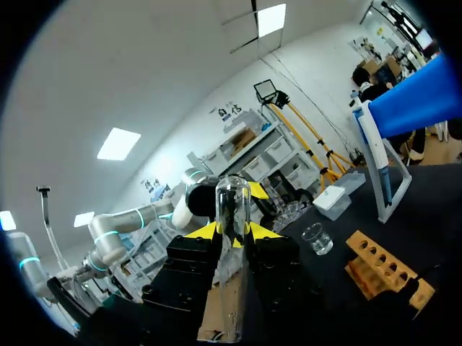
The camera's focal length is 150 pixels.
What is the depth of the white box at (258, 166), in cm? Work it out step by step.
True span ≈ 23.6 cm
Opposite edges: (250, 175), (264, 161)
Span in pixels = √((264 - 250)² + (175 - 161)²) = 20 px
Distance from the camera = focal length × true span / span in pixels = 150 × 23.6 / 20 = 177.0 cm
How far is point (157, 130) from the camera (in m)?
2.303
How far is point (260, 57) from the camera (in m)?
2.298
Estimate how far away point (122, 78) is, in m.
1.078
